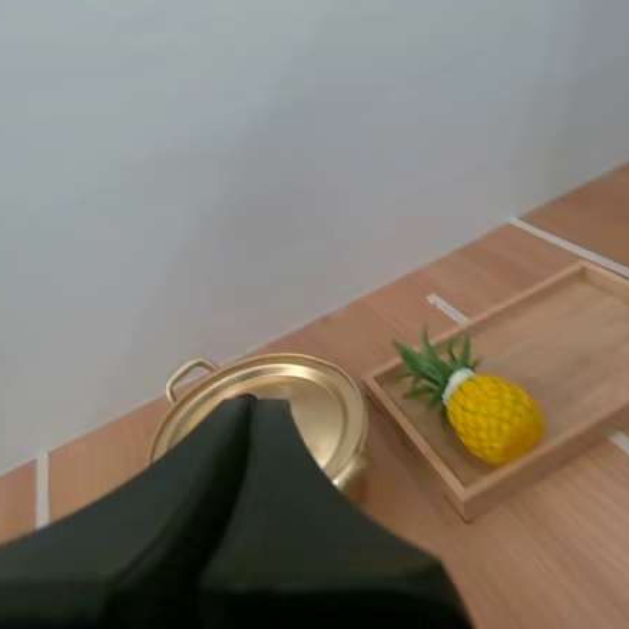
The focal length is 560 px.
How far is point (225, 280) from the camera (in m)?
0.587
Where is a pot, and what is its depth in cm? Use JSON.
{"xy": [324, 396], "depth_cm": 44.1}
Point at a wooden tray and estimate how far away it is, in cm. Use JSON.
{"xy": [598, 346], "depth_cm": 48.3}
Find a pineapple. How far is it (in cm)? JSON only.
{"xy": [496, 420], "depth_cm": 38.3}
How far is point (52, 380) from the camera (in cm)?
55.8
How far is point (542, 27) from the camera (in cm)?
60.7
